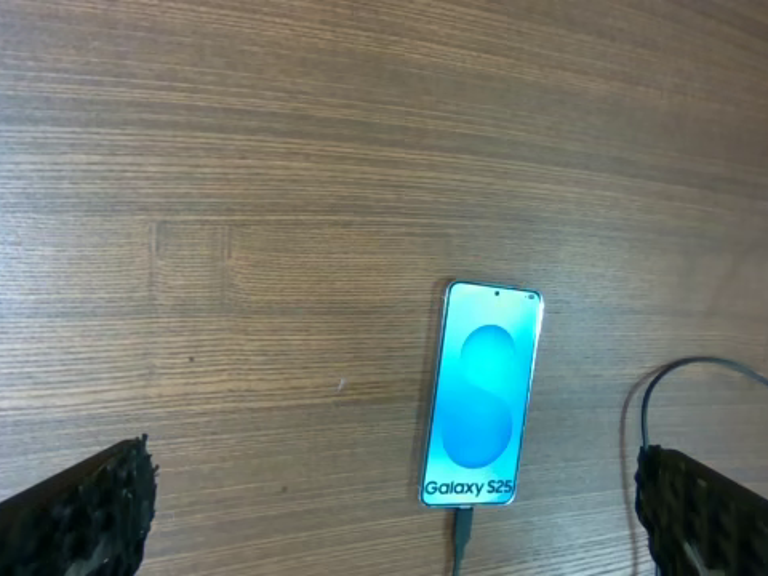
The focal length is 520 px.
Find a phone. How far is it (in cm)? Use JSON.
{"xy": [492, 320], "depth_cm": 33.6}
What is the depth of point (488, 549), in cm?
35.7
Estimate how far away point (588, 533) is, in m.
0.387
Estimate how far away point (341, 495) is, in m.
0.318
